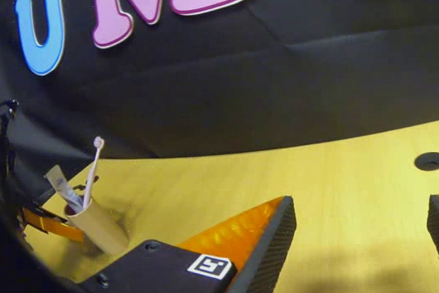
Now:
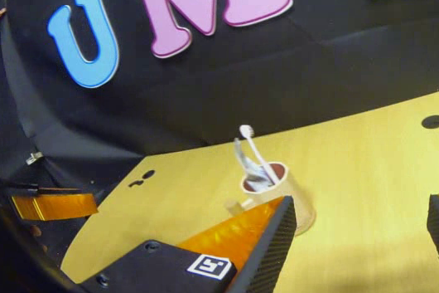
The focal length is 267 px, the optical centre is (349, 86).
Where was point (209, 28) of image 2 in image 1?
[152, 16]
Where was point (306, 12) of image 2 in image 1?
[274, 3]
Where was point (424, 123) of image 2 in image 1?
[416, 164]
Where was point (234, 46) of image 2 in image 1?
[182, 41]
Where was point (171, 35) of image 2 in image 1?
[112, 21]
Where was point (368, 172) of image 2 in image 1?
[331, 231]
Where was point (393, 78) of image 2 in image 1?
[380, 100]
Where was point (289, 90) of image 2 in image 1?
[245, 105]
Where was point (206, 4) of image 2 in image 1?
out of view
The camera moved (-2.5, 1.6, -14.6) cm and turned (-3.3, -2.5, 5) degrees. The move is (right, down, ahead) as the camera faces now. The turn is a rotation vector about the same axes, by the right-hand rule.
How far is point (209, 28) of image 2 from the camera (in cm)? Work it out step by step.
Match in image 1: (152, 16)
Lens distortion: too large to triangulate
Estimated depth ≈ 50.7 cm
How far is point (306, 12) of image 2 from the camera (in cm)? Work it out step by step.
Match in image 1: (274, 3)
Lens distortion: too large to triangulate
Estimated depth ≈ 52.6 cm
